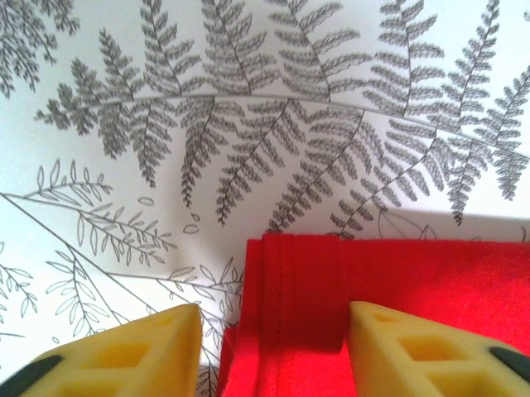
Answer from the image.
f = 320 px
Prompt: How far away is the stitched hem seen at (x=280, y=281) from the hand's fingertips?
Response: about 1.1 centimeters

